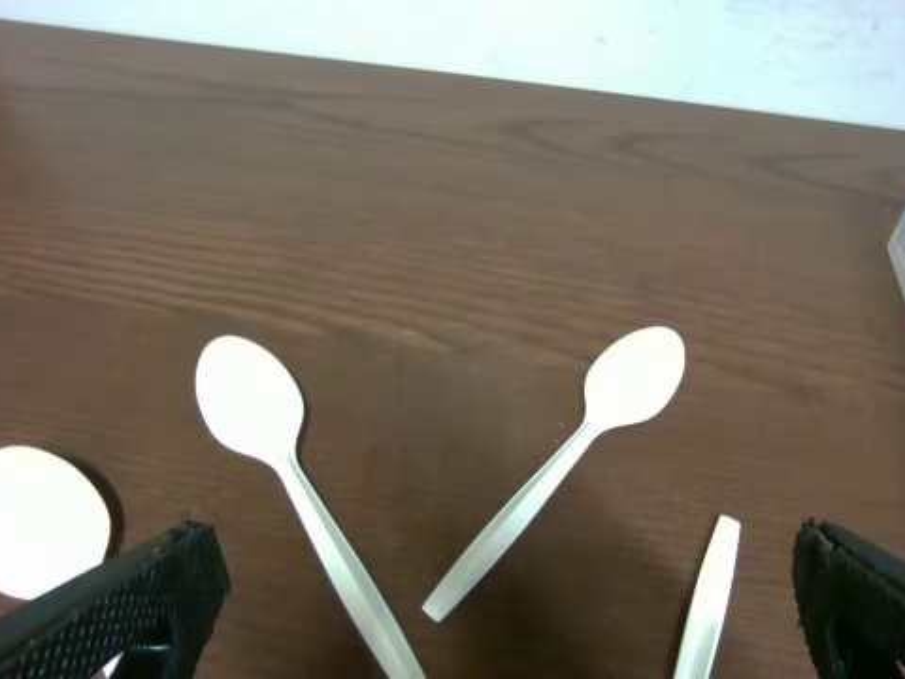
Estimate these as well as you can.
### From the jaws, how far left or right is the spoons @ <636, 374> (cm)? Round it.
6 centimeters right.

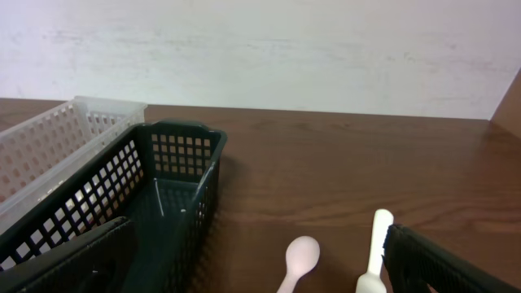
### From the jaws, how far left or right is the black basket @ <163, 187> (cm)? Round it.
13 centimeters left.

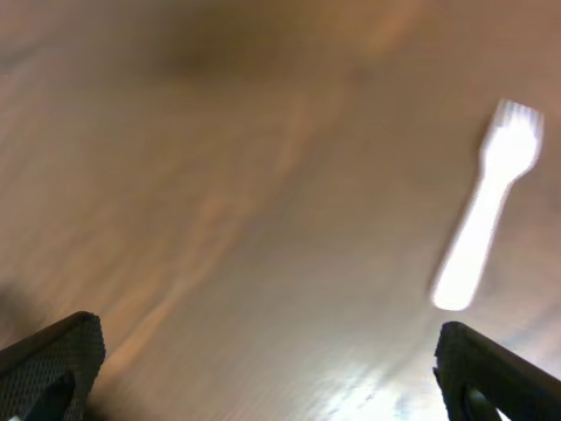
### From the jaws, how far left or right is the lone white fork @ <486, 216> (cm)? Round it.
16 centimeters right.

